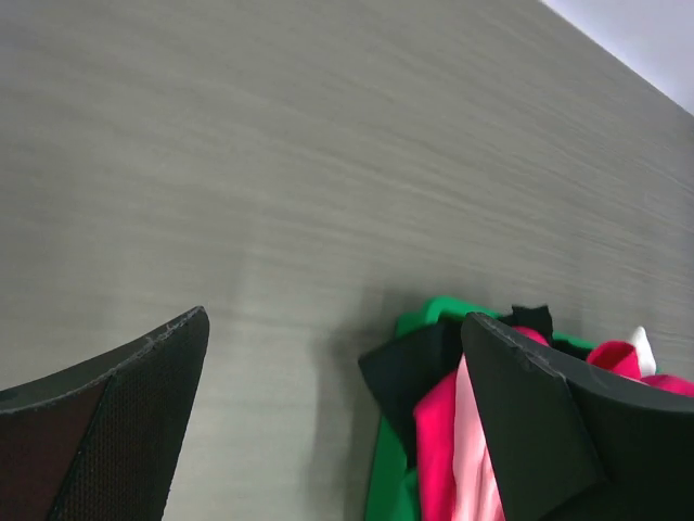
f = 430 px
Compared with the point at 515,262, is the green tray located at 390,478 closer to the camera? yes
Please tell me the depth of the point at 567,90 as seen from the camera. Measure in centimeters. 58.4 cm
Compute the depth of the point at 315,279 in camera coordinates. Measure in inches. 14.3 in
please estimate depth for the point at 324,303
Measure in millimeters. 365 mm
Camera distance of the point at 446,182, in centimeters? 45.0 cm
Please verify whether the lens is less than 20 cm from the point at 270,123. no
